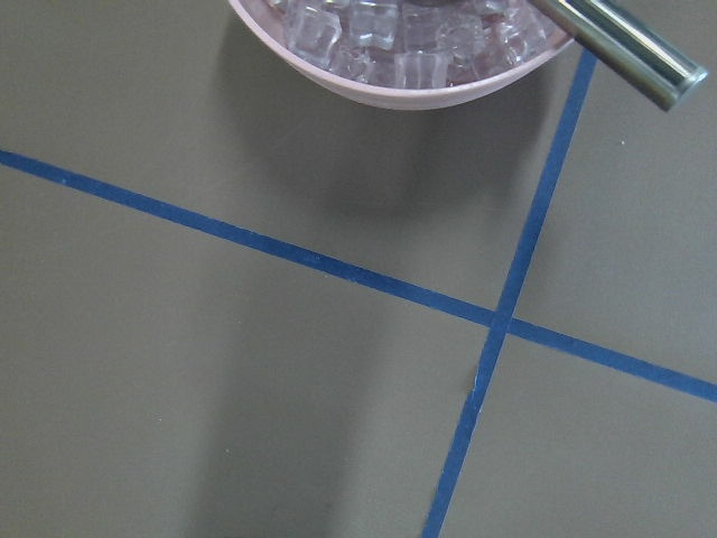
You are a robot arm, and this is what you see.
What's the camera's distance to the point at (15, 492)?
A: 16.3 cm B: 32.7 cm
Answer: B
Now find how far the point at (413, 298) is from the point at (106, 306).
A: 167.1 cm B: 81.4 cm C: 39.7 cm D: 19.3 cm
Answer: D
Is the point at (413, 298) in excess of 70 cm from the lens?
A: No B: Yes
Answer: A
